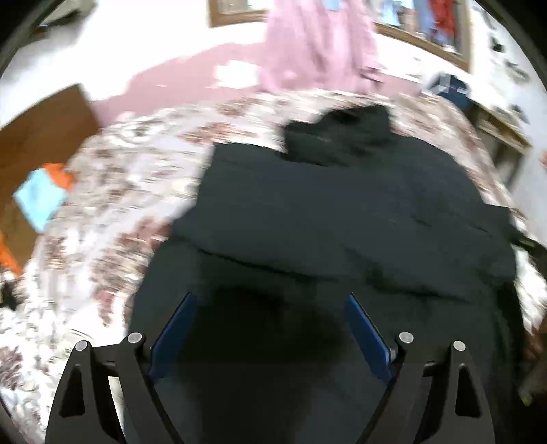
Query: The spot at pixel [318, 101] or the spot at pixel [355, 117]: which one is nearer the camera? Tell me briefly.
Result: Going with the spot at pixel [355, 117].
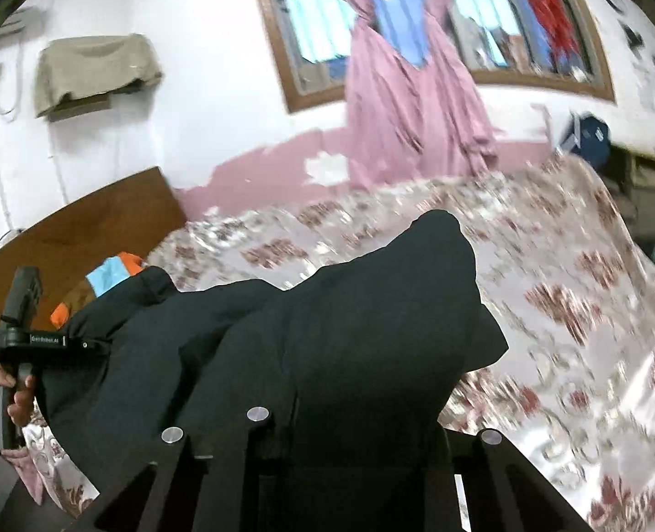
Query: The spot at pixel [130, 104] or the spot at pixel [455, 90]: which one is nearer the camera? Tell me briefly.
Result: Going with the spot at pixel [455, 90].
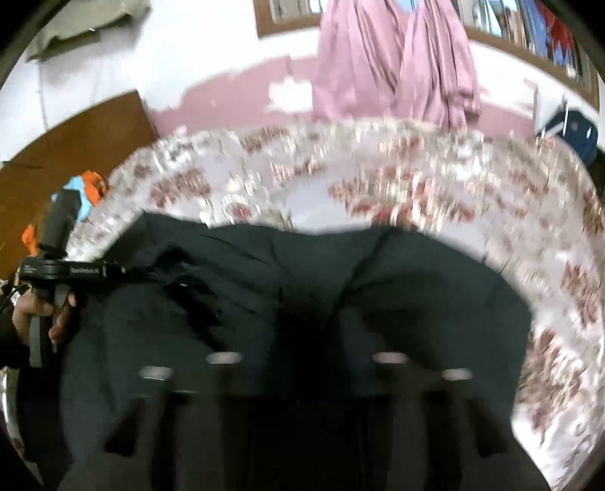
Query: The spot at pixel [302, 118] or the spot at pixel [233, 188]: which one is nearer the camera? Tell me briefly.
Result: Going with the spot at pixel [233, 188].
